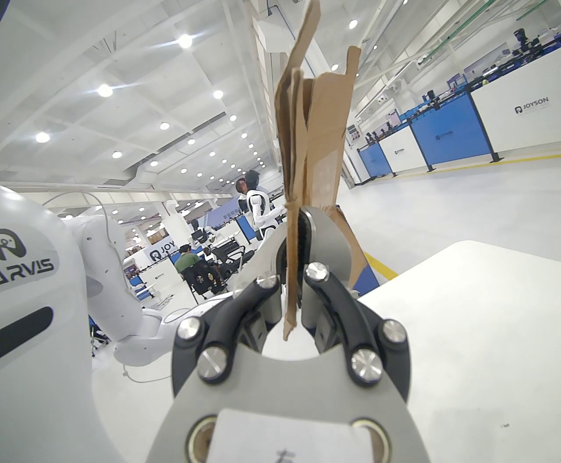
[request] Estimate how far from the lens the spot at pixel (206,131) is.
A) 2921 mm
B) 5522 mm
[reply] B
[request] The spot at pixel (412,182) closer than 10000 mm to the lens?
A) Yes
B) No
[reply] A
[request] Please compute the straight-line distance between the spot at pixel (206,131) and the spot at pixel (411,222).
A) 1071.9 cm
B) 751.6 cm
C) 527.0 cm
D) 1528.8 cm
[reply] C
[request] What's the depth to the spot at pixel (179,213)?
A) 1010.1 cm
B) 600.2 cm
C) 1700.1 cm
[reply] B
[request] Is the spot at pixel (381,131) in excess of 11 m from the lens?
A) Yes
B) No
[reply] B
